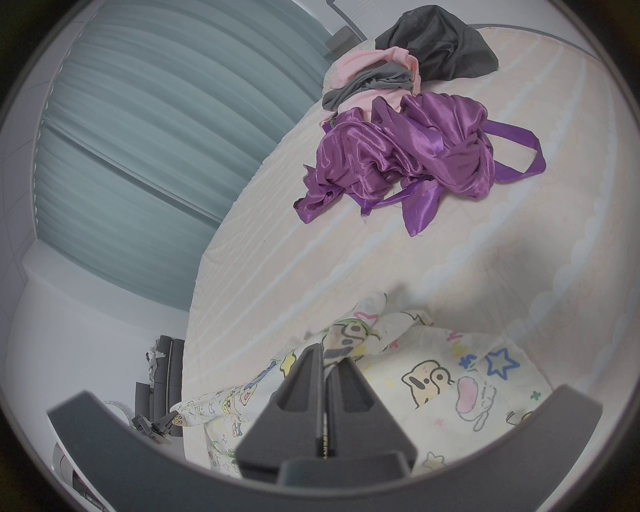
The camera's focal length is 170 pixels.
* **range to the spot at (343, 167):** 22 cm
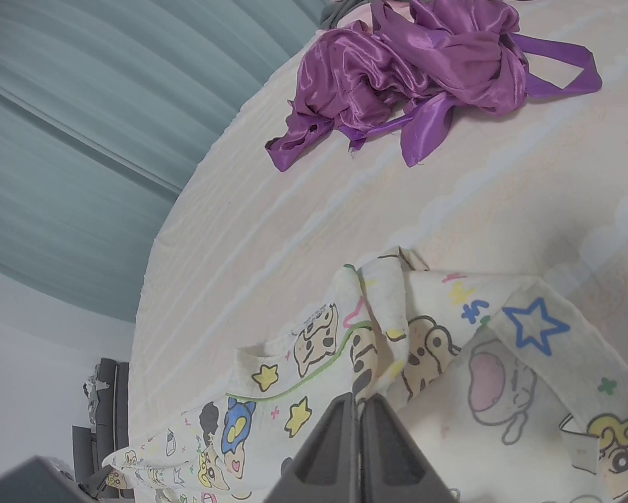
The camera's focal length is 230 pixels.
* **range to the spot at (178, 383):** 31 cm
